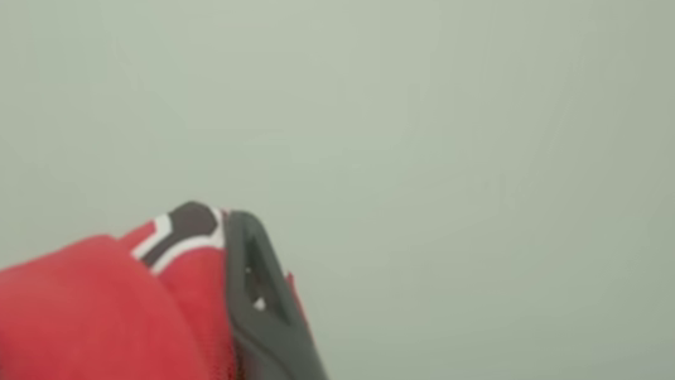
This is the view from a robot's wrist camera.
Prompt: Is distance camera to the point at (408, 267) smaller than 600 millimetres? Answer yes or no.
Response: No.

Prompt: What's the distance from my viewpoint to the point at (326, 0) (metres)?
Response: Depth: 0.747 metres.

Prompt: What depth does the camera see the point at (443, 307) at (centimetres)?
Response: Its depth is about 87.1 centimetres.

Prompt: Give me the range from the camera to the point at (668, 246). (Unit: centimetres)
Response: 93.1 centimetres, roughly.

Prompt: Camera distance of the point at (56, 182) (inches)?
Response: Depth: 27.9 inches.

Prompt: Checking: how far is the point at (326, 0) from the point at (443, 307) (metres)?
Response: About 0.420 metres apart.

